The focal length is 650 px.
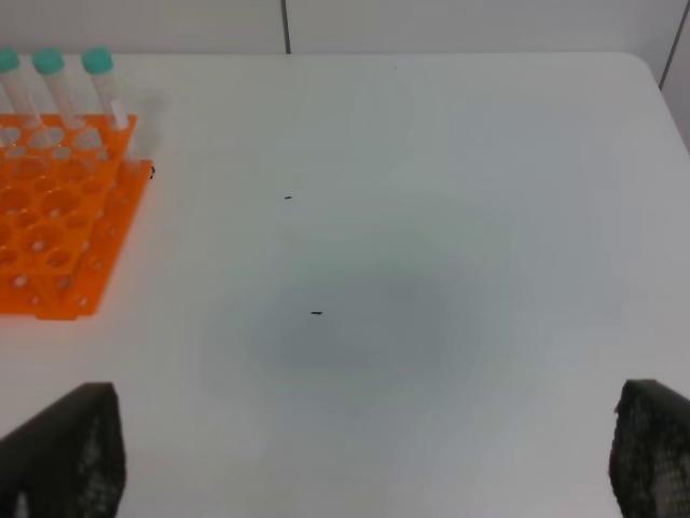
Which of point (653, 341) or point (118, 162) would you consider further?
point (118, 162)

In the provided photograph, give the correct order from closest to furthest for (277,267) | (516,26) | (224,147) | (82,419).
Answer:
(82,419)
(277,267)
(224,147)
(516,26)

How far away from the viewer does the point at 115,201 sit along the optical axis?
1.750 ft

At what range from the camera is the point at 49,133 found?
21.31 inches

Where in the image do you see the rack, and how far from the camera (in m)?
[53, 226], 0.473 m

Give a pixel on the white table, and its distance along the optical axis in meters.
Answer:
(432, 217), 0.536 meters

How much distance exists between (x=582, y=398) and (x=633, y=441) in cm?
33.0

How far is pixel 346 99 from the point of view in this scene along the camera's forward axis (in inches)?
25.50

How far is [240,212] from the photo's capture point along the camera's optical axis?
0.543m

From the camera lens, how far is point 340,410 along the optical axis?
41.9 centimetres

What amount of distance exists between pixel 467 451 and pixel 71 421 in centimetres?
33.3

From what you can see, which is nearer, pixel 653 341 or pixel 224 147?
pixel 653 341

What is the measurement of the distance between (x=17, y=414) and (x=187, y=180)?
9.23 inches

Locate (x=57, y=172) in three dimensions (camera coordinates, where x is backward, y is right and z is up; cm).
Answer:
(-51.7, -22.6, 6.8)

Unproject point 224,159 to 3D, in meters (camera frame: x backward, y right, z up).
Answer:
(-0.589, -0.110, 0.090)

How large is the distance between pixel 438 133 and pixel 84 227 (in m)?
0.320

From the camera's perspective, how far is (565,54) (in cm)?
69.6

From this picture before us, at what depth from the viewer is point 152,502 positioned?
1.251ft

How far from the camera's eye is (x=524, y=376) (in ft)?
1.427
